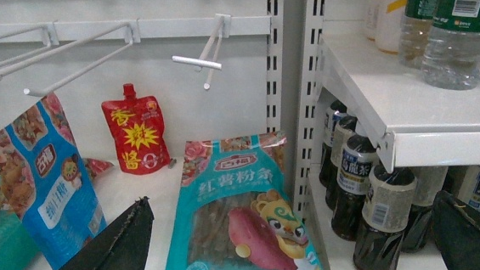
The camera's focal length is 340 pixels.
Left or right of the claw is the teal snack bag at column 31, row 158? Left.
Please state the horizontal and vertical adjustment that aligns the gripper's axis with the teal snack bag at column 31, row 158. 25.0 cm to the left, 13.6 cm down.
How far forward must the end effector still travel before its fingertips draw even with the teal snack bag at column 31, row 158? 22.8 cm.
